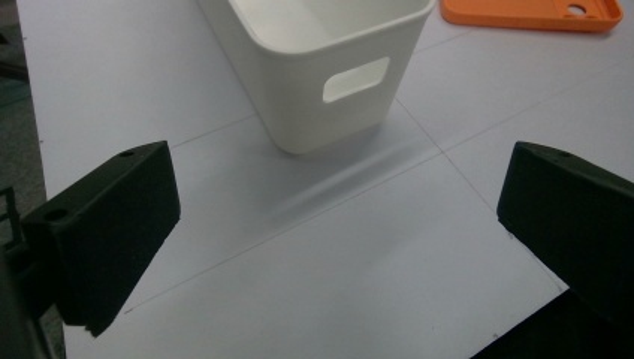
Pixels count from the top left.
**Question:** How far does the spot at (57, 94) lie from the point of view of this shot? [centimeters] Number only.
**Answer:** 24.5

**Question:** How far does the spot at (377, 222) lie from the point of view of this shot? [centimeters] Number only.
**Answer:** 19.9

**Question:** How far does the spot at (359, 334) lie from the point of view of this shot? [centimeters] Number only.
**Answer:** 16.7

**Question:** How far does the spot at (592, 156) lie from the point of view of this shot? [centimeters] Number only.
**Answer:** 22.6

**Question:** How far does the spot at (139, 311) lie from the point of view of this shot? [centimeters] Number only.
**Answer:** 17.0

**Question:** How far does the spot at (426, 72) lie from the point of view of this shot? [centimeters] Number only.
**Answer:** 26.4

